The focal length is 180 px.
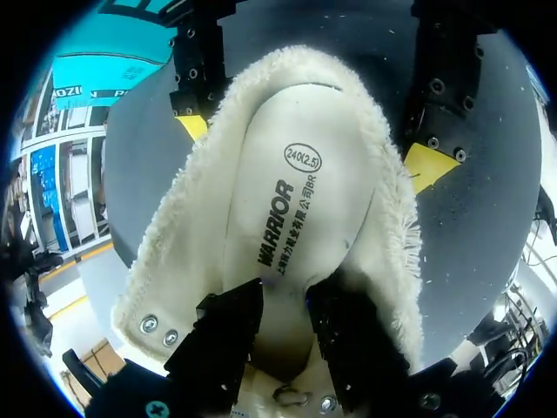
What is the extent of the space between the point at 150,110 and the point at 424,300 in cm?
33.5

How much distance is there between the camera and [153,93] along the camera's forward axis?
16.0 centimetres

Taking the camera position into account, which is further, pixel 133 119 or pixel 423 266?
pixel 133 119

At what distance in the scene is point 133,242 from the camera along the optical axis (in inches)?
10.82

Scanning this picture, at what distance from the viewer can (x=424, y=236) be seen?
0.083 metres

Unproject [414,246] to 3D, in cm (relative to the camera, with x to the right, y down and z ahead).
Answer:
(7.9, 2.3, 8.4)

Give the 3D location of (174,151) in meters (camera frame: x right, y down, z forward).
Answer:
(-0.104, -0.056, 0.157)

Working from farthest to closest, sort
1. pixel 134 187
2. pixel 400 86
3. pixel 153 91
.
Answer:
pixel 134 187, pixel 153 91, pixel 400 86

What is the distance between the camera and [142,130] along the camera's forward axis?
0.184 meters

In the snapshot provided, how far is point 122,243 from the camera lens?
1.056 feet

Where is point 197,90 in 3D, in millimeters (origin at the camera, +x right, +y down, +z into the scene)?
(-40, -58, 71)

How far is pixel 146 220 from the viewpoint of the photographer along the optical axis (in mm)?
219

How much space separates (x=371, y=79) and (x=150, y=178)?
0.809ft

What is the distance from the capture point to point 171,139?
0.515 ft

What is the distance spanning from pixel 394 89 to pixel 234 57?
117 millimetres

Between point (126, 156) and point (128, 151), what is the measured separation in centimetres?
1.3

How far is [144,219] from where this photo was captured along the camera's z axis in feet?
0.727

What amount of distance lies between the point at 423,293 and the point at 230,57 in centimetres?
22.6

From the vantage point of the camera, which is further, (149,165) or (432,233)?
(149,165)

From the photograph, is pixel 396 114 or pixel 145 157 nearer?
pixel 396 114

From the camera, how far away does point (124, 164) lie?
0.756 ft

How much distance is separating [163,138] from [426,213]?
240 mm

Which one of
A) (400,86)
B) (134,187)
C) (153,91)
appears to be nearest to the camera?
(400,86)
